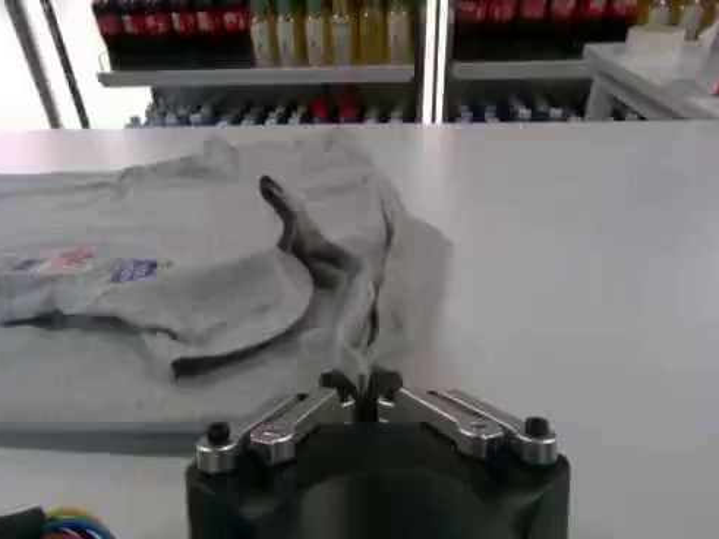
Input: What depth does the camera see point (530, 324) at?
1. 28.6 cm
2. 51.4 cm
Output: 1. 28.6 cm
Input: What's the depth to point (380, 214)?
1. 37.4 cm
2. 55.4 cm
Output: 1. 37.4 cm
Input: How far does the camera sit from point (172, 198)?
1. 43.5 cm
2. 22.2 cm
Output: 1. 43.5 cm
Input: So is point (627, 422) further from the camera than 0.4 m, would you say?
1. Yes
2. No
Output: 2. No
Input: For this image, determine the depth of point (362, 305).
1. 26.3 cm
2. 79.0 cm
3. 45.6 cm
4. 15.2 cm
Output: 1. 26.3 cm
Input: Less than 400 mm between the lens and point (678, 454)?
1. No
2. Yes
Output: 2. Yes
